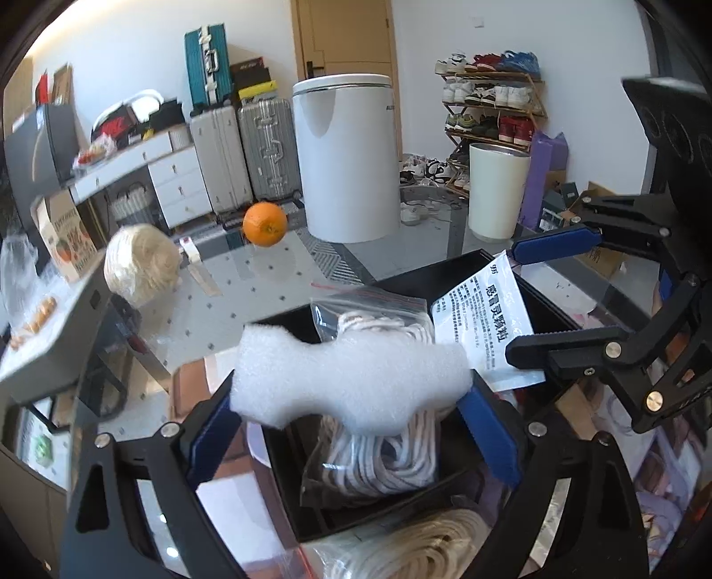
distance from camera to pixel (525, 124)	103.2 cm.
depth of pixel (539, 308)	14.7 cm.
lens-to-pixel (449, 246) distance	34.4 cm.
